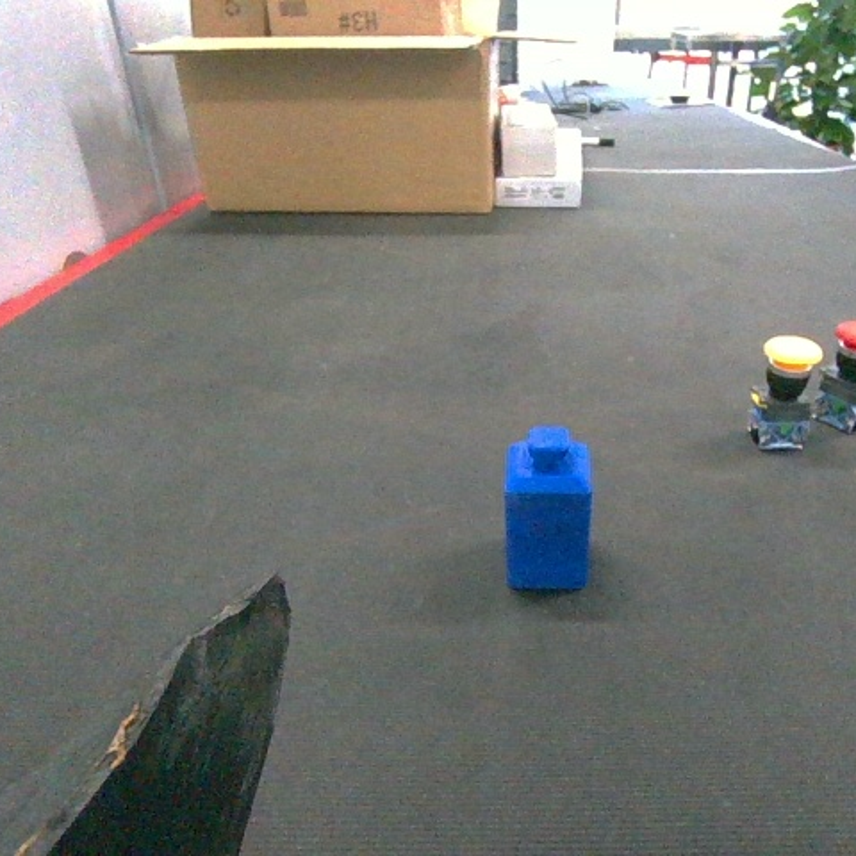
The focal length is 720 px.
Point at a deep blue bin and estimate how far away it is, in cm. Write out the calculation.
Position in the image: (546, 468)
Edge pixels: (505, 508), (591, 508)
Size in the image = 591 - 505 = 86 px
Real size: about 4.4 cm
Distance from the camera = focal length * real size / size in the image = 720 * 4.4 / 86 = 36.8 cm
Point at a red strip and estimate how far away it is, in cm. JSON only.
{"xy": [4, 312], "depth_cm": 81.0}
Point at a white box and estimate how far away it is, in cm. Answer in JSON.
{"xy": [559, 191], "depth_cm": 115.0}
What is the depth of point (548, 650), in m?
0.371
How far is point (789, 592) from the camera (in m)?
0.405
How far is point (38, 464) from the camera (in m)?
0.526
